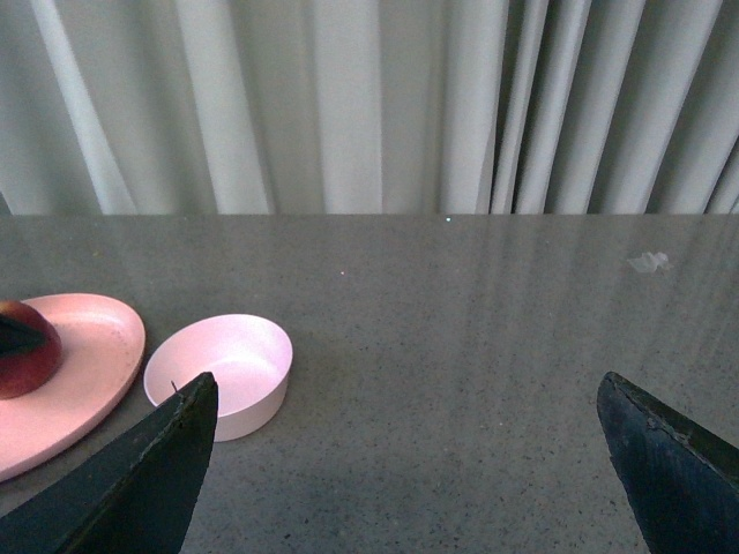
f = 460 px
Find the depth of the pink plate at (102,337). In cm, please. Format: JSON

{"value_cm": 46.8}

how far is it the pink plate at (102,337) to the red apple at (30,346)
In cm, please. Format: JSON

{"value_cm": 7.8}

